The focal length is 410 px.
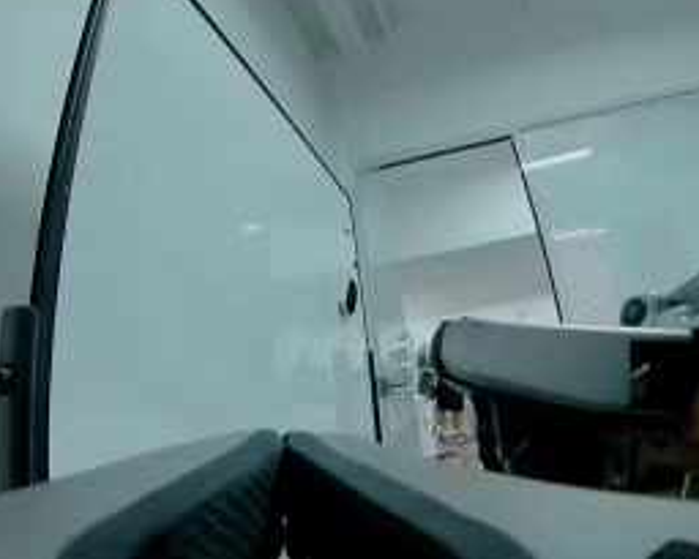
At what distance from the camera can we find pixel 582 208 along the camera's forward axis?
89.33 inches

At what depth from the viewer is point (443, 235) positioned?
250.5cm

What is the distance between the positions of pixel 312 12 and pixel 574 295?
239.5 centimetres

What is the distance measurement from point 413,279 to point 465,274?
12.25 inches

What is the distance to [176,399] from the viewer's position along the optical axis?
15.85 inches

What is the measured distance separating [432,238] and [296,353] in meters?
1.916

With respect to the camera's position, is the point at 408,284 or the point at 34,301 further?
the point at 408,284

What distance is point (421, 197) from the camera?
255.6cm

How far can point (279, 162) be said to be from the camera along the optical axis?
79.7 centimetres

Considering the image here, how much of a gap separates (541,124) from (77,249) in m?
2.683

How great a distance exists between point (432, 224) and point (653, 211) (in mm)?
1326

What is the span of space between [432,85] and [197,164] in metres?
2.484

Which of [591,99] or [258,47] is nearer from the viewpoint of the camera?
[258,47]

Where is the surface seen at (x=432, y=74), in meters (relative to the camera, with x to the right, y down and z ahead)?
(0.594, -1.366, 2.576)

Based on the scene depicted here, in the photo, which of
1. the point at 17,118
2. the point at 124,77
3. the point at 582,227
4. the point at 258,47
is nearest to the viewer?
the point at 124,77

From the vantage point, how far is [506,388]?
16.6cm

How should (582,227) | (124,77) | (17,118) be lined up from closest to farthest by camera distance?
(124,77) → (17,118) → (582,227)

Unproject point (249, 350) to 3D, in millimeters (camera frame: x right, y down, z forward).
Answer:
(-141, 104, 578)

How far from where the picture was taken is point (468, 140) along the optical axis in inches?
97.12

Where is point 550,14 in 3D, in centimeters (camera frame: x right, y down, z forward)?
(144.8, -177.0, 240.7)

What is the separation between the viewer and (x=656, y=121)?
2191mm

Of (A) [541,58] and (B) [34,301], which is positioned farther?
(A) [541,58]

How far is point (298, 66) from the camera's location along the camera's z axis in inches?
89.67
